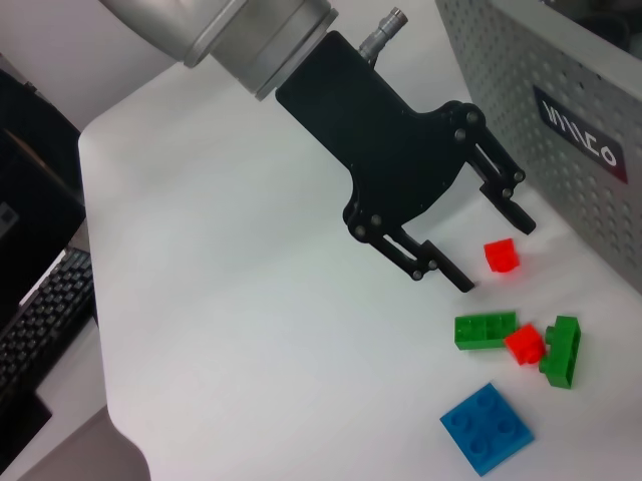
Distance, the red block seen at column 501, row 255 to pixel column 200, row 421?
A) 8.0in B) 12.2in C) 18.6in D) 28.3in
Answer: A
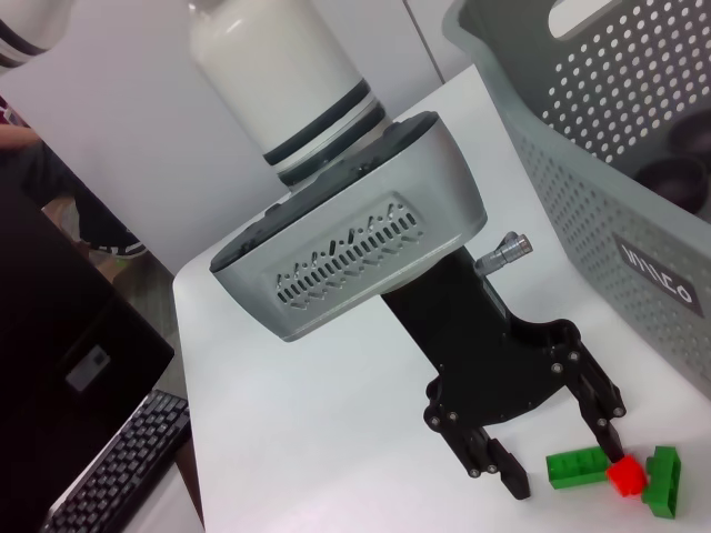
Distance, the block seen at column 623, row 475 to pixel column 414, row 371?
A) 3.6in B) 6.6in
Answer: B
